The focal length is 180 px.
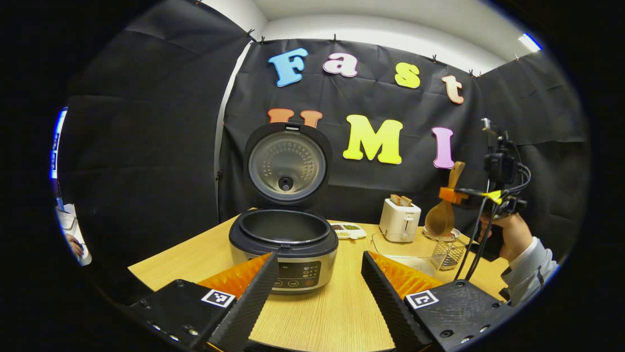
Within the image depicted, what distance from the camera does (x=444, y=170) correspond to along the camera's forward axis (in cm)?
83.3

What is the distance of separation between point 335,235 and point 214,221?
0.90 m

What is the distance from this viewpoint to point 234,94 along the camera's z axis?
92.8 cm

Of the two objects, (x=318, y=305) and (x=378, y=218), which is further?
(x=378, y=218)

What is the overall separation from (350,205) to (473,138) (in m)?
0.91

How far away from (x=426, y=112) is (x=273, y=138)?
93.1cm

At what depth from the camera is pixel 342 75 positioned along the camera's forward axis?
0.90m

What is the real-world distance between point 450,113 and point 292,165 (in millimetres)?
1062

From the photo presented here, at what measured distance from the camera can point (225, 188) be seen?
3.190ft

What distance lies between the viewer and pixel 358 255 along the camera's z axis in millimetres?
494

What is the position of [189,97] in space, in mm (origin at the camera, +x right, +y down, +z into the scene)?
(-638, -447, 674)

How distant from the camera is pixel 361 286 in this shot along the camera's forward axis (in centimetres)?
33.2

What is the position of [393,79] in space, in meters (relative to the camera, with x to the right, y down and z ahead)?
(0.471, -0.667, 0.862)

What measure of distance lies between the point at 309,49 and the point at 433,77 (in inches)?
33.39

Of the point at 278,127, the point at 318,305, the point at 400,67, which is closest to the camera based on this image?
the point at 318,305

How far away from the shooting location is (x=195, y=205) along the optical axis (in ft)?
2.71

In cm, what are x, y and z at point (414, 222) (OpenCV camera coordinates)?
(36.5, 19.2, 56.0)

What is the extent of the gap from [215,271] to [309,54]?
1.29 meters

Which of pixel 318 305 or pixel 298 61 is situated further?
pixel 298 61

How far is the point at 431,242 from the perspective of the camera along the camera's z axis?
0.57 m

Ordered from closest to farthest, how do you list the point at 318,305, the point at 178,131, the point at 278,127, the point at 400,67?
the point at 318,305 < the point at 278,127 < the point at 178,131 < the point at 400,67

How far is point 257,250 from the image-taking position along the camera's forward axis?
0.848ft

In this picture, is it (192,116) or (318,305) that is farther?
(192,116)
